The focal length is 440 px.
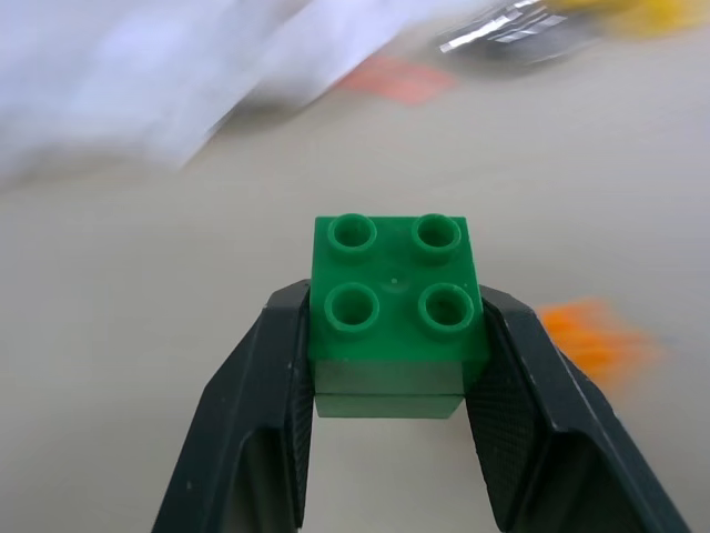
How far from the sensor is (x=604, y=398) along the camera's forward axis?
6.3 cm

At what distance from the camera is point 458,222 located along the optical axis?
0.289ft

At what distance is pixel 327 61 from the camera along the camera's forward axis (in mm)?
372

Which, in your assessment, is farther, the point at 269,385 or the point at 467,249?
the point at 467,249

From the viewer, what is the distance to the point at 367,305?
0.261 ft

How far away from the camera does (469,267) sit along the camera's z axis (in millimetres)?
85

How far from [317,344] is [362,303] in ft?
0.036

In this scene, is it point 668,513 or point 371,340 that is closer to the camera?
point 668,513

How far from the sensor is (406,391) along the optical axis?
0.088m

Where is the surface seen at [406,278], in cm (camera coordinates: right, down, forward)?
(1.0, 0.2, 8.4)

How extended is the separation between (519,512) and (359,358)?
3.4 centimetres

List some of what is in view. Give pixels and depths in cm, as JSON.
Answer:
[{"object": "green cube", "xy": [394, 305], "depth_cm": 8.0}]

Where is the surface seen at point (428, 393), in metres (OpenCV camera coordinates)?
(0.015, 0.025, 0.088)

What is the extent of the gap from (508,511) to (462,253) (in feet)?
0.148

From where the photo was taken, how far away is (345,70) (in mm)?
377

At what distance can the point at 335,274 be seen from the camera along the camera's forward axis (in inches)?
3.34
